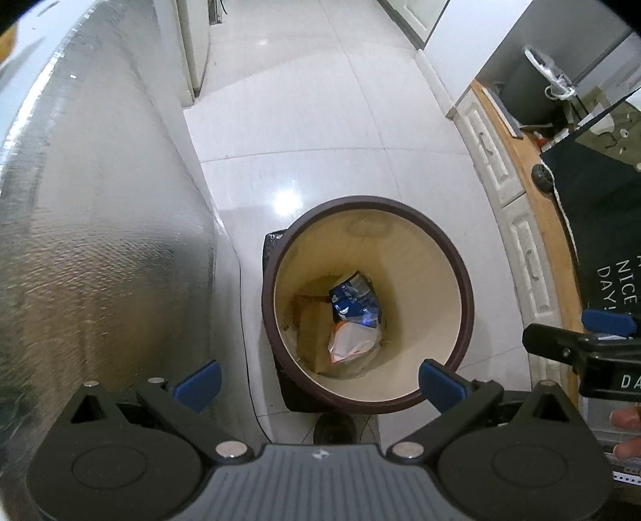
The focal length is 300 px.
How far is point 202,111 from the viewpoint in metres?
0.903

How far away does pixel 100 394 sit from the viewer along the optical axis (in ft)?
0.240

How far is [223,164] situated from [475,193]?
0.925 m

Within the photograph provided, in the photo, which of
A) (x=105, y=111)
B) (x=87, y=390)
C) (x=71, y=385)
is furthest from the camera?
(x=105, y=111)

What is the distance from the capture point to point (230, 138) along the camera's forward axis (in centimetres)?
89.5

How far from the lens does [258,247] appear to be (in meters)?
0.839

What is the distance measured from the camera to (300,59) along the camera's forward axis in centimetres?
102.6

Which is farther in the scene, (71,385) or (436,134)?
(436,134)

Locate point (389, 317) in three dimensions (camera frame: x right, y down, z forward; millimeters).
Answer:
(130, 45, 546)

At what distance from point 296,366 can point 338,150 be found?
0.862 m

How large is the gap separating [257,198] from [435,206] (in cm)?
60.3

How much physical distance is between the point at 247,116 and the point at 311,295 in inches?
30.71

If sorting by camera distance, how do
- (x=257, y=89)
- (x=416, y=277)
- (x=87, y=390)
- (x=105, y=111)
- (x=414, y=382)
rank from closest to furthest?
(x=87, y=390), (x=105, y=111), (x=414, y=382), (x=416, y=277), (x=257, y=89)

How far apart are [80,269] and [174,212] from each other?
18.6 centimetres

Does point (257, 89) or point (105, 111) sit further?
point (257, 89)

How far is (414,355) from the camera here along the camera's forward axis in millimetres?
420

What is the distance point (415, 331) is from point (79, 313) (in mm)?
434

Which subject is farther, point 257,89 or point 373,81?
point 373,81

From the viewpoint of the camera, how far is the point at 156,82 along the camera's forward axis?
21.3 cm

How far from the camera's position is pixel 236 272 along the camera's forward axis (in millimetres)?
711

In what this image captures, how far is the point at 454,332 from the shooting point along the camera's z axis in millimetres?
344

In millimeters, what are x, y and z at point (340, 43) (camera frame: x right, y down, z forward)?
(103, -1226, 1092)

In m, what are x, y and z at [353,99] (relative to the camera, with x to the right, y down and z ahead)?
(0.138, -0.774, 1.011)
